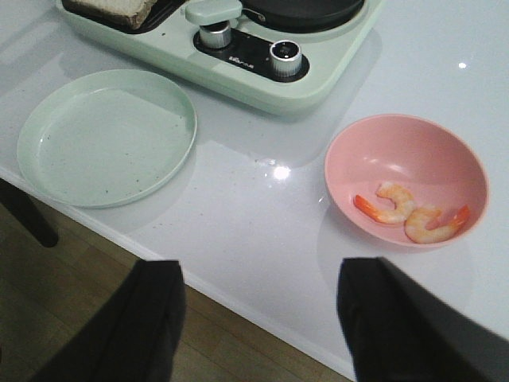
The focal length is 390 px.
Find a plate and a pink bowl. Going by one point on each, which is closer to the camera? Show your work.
Plate: pixel (112, 135), depth ≈ 43.3 cm
Pink bowl: pixel (407, 150), depth ≈ 38.0 cm
Depths: 38.0 < 43.3
Closer to the camera: pink bowl
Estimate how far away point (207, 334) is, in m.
1.071
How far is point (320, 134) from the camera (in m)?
0.433
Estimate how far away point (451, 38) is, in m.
0.516
